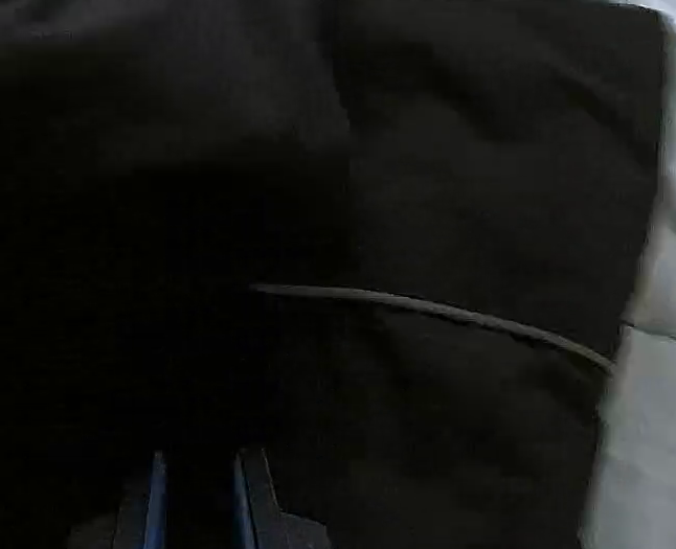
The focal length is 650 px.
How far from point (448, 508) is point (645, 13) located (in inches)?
8.33

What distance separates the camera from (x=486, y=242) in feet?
0.633

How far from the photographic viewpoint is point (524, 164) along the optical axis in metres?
0.207

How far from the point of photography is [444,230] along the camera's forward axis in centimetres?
19.2

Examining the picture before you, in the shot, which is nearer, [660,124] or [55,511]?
[55,511]

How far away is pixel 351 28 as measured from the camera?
0.747 ft

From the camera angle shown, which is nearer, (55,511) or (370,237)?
(55,511)

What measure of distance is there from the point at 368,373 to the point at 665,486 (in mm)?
122

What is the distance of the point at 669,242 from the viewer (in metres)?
0.230

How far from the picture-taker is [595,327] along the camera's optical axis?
0.186 meters

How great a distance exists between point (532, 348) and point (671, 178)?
115 millimetres

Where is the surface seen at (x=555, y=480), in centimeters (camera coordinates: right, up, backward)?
(6.2, -5.5, -16.6)

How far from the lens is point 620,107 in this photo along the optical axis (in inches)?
8.63

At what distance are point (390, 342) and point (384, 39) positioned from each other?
11.5 cm

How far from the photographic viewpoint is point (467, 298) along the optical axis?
0.604 ft

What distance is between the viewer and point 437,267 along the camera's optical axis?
0.187 metres

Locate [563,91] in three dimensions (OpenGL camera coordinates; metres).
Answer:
(0.084, 0.065, -0.220)

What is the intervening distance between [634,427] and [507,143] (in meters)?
0.108

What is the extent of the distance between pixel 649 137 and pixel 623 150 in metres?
0.014

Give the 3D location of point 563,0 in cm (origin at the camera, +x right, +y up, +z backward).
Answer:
(9.7, 11.1, -23.9)
